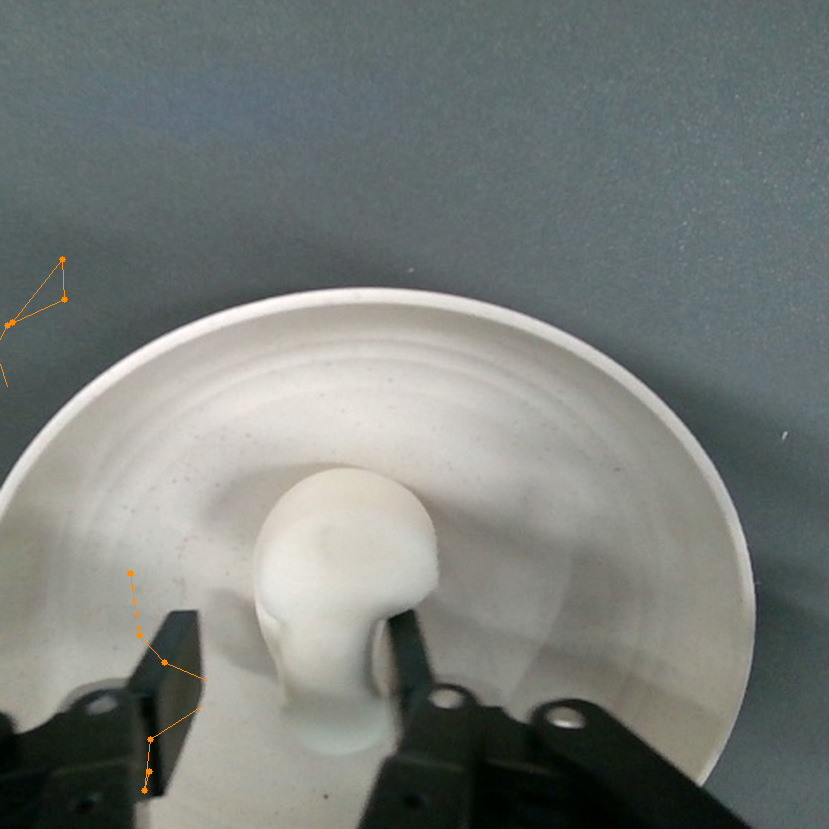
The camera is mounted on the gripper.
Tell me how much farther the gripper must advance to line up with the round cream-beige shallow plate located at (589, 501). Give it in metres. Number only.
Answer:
0.012
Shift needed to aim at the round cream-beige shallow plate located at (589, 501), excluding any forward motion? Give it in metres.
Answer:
right by 0.076, up by 0.041
